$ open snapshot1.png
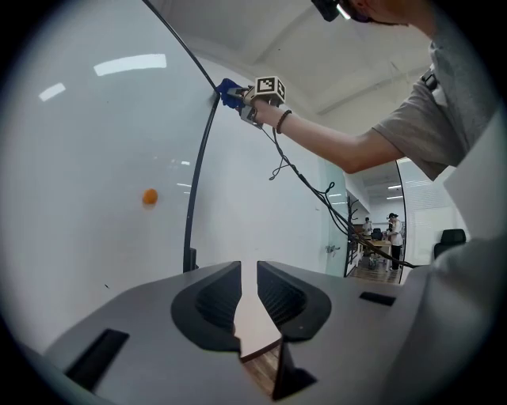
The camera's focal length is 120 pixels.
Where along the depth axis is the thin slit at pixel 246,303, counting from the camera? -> 63.2 cm
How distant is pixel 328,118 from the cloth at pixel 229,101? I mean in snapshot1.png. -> 253.5 cm
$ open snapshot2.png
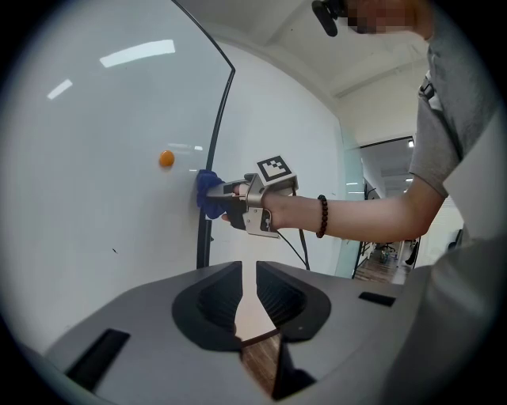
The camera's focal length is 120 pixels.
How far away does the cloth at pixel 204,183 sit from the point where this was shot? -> 25.4 cm
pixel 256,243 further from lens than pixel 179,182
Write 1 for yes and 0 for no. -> 1
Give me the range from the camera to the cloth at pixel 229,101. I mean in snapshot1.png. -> 36.1 cm
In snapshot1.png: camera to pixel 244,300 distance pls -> 62.7 cm
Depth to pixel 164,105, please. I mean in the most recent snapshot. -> 16.2 cm
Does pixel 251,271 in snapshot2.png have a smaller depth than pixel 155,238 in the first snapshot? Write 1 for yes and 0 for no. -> 0
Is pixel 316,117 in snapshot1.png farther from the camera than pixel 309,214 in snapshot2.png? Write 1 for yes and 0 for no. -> 1
